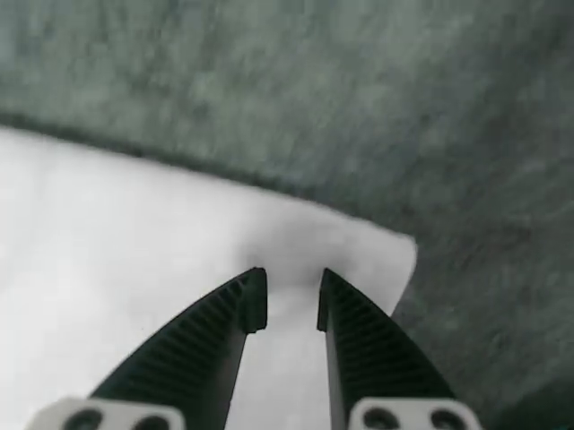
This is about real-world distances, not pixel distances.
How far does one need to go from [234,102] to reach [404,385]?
82mm

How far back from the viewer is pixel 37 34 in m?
0.104

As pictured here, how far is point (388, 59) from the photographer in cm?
11.1

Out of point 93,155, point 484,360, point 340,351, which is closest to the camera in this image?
point 340,351

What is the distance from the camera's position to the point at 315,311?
135 mm

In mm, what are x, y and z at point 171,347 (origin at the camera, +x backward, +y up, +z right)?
(-91, -30, -28)

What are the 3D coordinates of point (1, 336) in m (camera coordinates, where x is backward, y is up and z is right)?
(-0.131, -0.039, -0.096)

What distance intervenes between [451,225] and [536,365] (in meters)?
0.067

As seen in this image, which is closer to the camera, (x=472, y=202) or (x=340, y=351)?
(x=340, y=351)

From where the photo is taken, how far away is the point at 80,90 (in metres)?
0.109

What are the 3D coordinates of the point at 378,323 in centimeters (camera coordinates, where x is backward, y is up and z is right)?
(-10.0, -2.7, 2.0)

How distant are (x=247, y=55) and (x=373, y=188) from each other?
0.052 m

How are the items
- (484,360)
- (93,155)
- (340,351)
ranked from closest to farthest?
(340,351)
(93,155)
(484,360)

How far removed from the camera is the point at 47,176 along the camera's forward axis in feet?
0.381

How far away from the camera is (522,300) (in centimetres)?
13.7

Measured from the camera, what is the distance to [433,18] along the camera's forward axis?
10.8cm

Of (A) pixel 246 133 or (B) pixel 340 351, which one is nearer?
(B) pixel 340 351

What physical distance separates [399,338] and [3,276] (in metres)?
0.119

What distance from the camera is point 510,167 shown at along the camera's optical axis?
0.400 feet

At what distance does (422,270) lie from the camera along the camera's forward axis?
13.2 centimetres

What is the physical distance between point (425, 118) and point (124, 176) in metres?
0.088

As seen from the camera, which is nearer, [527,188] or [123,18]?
[123,18]

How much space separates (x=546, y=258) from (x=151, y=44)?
136mm
